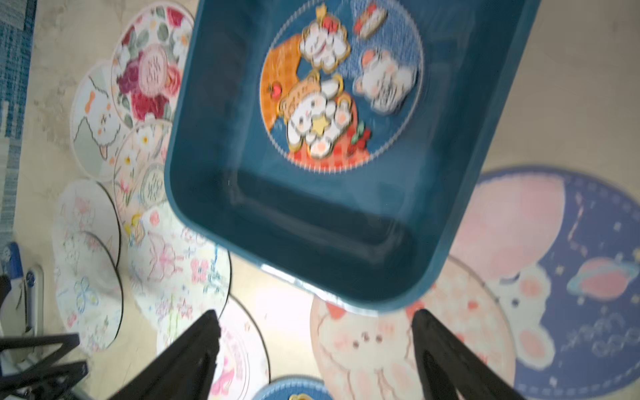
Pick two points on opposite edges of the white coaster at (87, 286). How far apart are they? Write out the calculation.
Physical size ~ 18.9 cm
Edge pixels: (73, 234), (103, 349)
Size in pixels = sqrt((103 - 73)**2 + (349 - 234)**2) = 119 px
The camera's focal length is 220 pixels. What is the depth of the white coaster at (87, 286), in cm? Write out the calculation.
Distance = focal length * physical size / size in pixels = 220 * 18.9 / 119 = 34.9 cm
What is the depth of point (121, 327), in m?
0.349
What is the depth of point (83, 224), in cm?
38.0
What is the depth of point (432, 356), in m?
0.081
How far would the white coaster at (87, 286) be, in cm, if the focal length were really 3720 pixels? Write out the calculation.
Distance = focal length * physical size / size in pixels = 3720 * 18.9 / 119 = 590.8 cm
